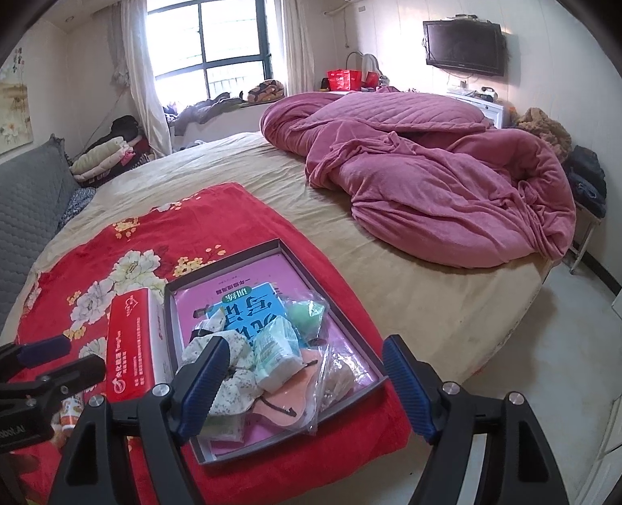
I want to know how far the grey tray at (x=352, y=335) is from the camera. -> around 28.8 centimeters
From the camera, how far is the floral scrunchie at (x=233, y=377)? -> around 21.4 centimeters
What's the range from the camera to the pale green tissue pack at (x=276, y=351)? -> around 22.7 centimeters
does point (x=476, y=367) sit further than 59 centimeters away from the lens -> no
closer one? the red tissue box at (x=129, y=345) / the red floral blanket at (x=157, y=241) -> the red tissue box
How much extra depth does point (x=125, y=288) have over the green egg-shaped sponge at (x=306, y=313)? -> around 12.3 centimeters
